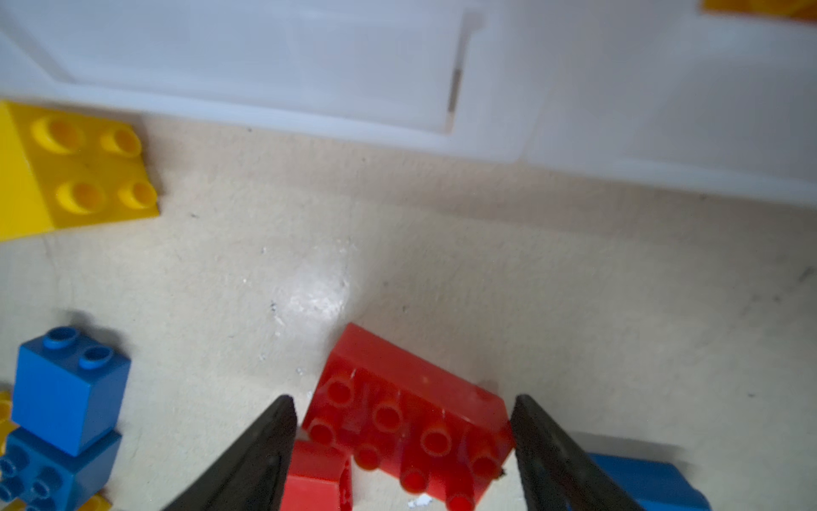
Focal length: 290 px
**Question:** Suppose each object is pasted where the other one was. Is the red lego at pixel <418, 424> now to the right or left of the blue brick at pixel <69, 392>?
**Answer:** left

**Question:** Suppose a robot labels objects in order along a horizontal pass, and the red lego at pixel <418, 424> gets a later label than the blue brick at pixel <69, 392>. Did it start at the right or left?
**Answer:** left

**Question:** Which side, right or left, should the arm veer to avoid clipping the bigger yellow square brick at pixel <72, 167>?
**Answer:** right

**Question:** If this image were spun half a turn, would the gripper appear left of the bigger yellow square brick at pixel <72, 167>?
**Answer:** yes

